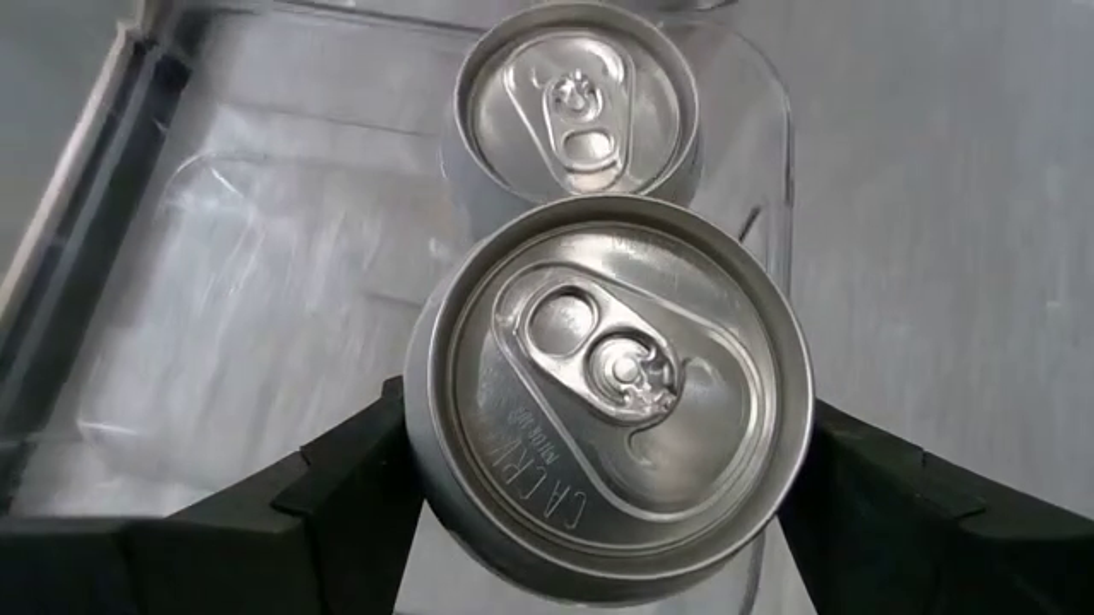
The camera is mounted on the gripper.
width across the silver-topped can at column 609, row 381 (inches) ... 2.4
